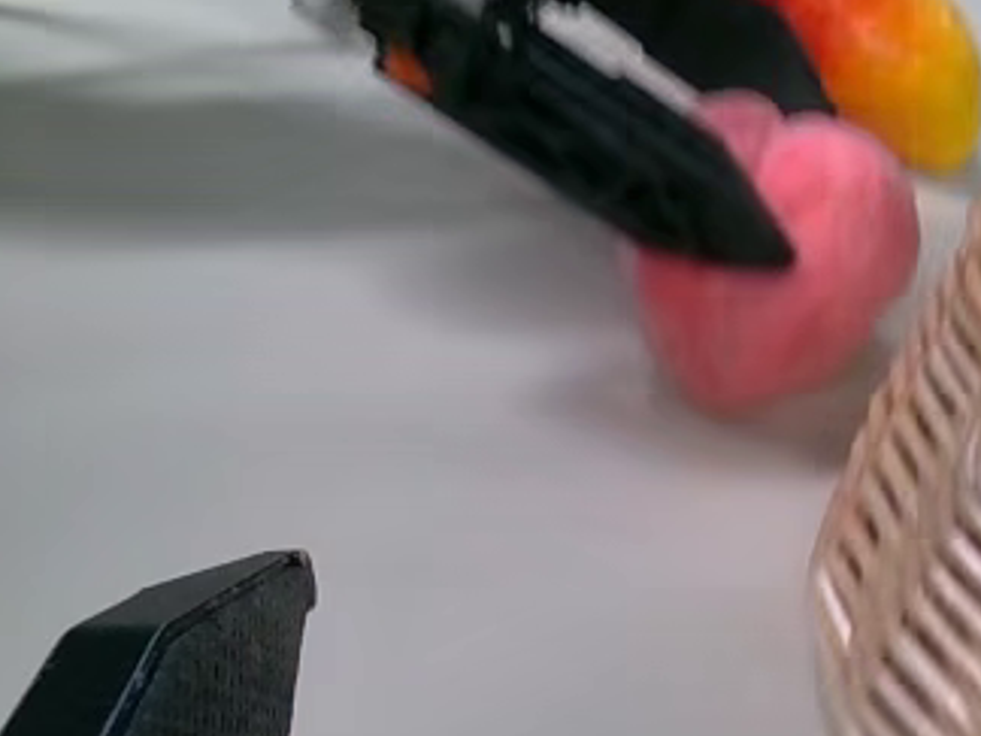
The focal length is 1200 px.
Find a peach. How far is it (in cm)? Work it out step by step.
Location: (809, 246)
Endpoints: (709, 414), (837, 123)
Span in the image = √((837 - 709)² + (414 - 123)²) = 318 px
Real span ≈ 7.0 cm
Depth = focal length × real span / span in the image = 1200 × 7.0 / 318 = 26.4 cm
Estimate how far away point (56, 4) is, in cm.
34.2
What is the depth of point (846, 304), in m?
0.27
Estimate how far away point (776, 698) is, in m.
0.24
